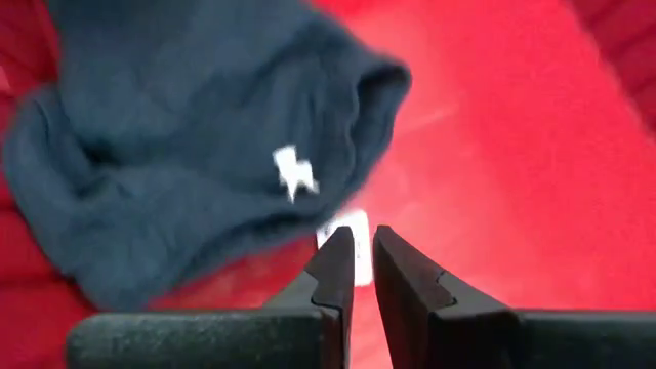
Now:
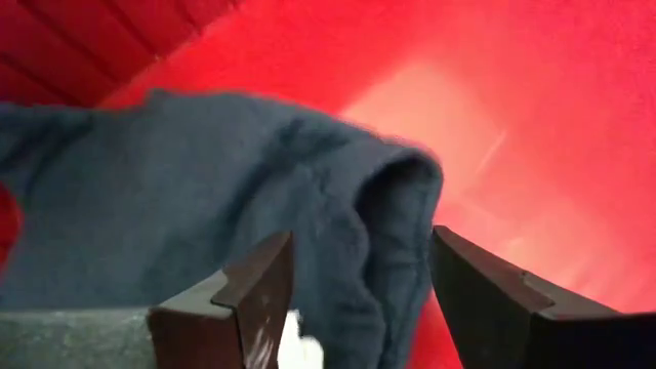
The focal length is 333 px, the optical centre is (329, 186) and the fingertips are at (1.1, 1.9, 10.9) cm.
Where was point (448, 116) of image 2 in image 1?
[412, 53]
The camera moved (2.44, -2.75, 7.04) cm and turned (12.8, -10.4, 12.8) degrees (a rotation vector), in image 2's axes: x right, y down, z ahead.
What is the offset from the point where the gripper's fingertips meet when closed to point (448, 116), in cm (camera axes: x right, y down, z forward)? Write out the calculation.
Same point in image 1: (412, 53)
Lens distortion: small
With the camera's turn undone = (412, 53) rotated by (-12.8, 10.4, -12.8) degrees = (448, 107)
Parallax in y = 107 - 116 = -9 px, too small to triangulate
Estimated depth ~ 22.2 cm
Right of the camera = (x - centre x) * depth / focal length = (448 - 329) * 22.2 / 333 = 7.9 cm
Down from the camera = (y - centre y) * depth / focal length = (116 - 186) * 22.2 / 333 = -4.7 cm
Offset = (right, down, depth) - fingertips = (7.9, -4.7, 22.2) - (1.1, 1.9, 10.9) = (6.8, -6.6, 11.3) cm
If I closed now, would that point be between the fingertips? no
